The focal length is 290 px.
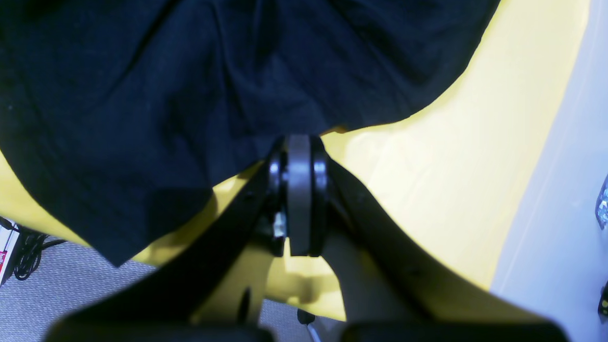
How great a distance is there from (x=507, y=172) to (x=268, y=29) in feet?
1.044

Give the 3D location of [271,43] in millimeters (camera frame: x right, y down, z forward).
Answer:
(-21, -84, 185)

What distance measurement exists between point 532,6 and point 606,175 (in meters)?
0.361

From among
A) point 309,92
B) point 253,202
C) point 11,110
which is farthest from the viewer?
point 309,92

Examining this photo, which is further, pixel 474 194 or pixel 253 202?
pixel 474 194

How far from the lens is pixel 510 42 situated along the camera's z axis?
304 mm

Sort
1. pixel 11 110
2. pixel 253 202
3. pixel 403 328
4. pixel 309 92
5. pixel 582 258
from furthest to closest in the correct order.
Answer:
pixel 582 258 → pixel 309 92 → pixel 11 110 → pixel 253 202 → pixel 403 328

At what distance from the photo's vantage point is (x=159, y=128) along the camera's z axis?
160 mm

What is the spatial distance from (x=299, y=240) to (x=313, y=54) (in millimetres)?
148

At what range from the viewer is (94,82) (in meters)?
0.144

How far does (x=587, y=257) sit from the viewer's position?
19.03 inches

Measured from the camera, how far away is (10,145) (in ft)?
0.434

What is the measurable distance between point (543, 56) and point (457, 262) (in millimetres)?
268

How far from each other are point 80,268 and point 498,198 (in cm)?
101.8

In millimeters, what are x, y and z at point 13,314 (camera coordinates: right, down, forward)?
(-780, 386, 751)

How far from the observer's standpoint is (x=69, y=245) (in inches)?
31.16

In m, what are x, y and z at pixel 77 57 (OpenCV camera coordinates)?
(-0.113, -0.056, 0.140)

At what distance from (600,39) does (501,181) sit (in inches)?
11.73

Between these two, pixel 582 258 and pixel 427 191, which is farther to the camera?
pixel 582 258

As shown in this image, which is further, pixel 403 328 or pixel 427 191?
pixel 427 191

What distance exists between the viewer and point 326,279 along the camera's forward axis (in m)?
0.223

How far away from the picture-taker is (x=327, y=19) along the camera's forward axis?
0.653 feet

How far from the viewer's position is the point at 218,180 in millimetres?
179
